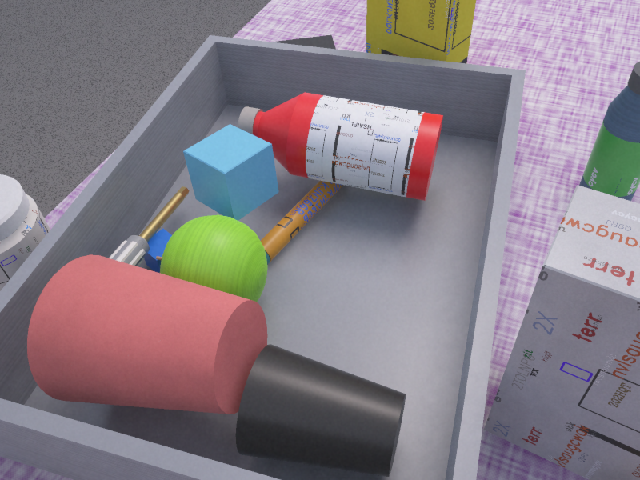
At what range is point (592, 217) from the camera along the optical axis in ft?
0.887

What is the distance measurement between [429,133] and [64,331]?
285mm

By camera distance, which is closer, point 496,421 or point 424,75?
point 496,421

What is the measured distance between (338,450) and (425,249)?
20.2 cm

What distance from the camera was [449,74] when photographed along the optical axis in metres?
0.523

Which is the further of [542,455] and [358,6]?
[358,6]

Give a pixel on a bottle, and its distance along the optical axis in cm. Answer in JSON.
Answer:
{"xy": [350, 142], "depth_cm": 45.3}

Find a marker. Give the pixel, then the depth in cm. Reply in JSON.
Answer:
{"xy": [298, 218], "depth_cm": 48.2}

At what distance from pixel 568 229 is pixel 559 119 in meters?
0.359

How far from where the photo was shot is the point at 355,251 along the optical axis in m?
0.475

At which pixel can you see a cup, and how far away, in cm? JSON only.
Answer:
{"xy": [318, 415], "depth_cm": 31.9}

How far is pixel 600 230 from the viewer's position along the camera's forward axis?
0.265 m

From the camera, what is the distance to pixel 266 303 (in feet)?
1.458

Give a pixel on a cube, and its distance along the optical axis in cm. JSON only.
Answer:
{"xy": [232, 171], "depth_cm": 40.7}

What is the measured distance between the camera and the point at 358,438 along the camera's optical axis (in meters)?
0.316

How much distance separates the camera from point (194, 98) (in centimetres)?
54.9

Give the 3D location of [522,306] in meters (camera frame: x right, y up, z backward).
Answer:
(0.150, -0.049, -0.435)

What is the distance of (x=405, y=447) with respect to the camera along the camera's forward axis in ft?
1.196

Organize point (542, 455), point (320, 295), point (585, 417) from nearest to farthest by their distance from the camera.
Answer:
point (585, 417), point (542, 455), point (320, 295)

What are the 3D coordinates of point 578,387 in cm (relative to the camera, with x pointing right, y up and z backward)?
(13.0, -7.4, -29.6)

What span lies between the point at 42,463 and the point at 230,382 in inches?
5.42
